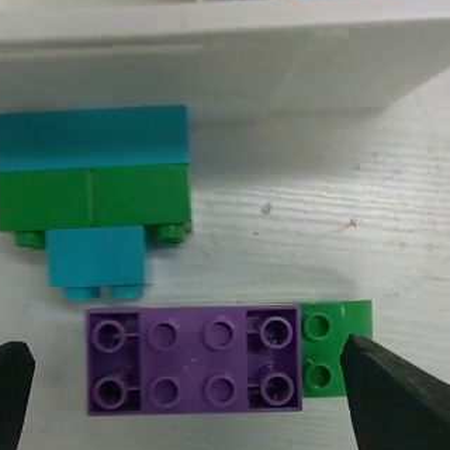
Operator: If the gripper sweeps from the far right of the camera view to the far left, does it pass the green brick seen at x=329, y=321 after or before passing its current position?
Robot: before
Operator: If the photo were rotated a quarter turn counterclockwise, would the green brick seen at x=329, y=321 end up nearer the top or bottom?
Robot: top
